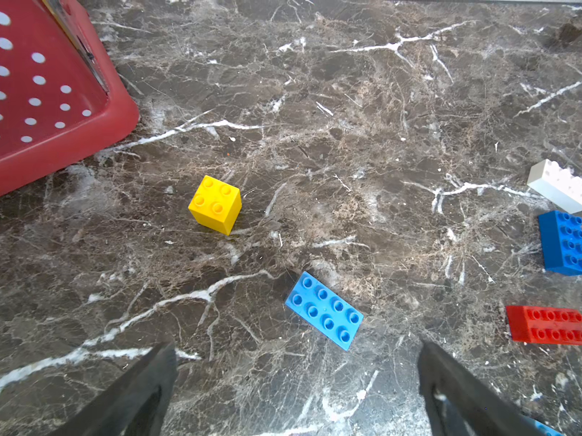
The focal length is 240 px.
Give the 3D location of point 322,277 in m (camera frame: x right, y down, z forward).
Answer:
(0.031, 0.054, 0.236)

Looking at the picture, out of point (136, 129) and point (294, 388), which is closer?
point (294, 388)

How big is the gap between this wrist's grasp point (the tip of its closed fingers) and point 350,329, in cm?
12.6

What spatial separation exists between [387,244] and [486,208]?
14.2 cm

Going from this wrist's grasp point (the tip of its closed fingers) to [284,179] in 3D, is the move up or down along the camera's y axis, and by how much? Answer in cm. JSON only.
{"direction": "up", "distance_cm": 8.9}

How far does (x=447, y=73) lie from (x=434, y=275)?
0.933 feet

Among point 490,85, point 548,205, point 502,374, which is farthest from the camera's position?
point 490,85

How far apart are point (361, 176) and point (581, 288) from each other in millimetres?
280

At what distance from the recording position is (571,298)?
26.5cm

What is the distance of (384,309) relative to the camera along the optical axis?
234 millimetres

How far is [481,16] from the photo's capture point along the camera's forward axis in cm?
40.5

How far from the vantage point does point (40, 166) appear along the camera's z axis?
209mm

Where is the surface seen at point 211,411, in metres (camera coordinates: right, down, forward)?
(-0.062, 0.142, 0.192)

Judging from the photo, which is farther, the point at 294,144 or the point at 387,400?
the point at 294,144

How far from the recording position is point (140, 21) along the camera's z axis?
0.304m

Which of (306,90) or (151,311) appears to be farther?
(306,90)

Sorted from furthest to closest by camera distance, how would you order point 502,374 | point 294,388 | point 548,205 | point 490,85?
point 490,85, point 548,205, point 502,374, point 294,388

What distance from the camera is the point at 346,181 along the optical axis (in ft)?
0.894

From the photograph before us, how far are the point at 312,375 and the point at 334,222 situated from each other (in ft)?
0.438

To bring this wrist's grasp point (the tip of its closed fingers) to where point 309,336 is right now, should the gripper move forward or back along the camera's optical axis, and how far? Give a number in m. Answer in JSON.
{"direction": "forward", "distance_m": 0.123}

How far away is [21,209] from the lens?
220 millimetres

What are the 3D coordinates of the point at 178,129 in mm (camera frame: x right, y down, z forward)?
(-121, -89, 265)

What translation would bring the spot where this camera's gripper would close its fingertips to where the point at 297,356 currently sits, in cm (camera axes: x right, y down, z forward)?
(0.4, 6.2, 11.7)

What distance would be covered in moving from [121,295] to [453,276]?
319 mm

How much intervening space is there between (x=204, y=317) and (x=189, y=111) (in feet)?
0.669

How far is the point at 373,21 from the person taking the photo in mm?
364

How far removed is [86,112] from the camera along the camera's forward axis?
0.206 m
